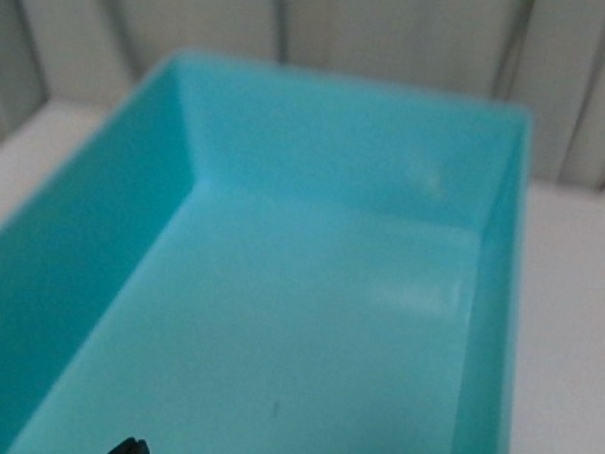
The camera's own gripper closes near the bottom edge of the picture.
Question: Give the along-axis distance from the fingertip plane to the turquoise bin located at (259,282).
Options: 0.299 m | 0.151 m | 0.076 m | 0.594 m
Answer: 0.299 m

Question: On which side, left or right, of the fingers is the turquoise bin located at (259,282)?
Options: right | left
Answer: left

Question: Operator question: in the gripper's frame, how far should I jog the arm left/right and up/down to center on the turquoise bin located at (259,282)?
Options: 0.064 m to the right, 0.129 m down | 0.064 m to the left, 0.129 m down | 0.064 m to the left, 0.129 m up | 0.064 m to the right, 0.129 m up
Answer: 0.064 m to the left, 0.129 m down

